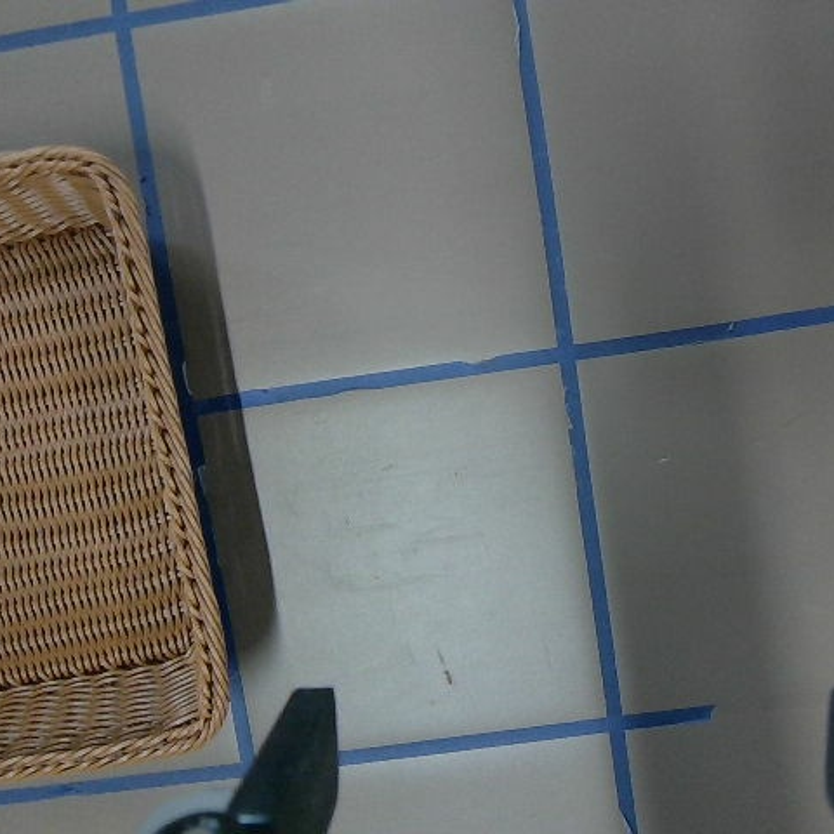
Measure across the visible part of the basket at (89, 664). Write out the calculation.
True size ≈ 33.7 cm
Opposite edges: (90, 153), (90, 767)
Size in the image = 767 - 153 = 614 px
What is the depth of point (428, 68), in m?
0.482
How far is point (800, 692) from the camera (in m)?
0.510
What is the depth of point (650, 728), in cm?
51.4
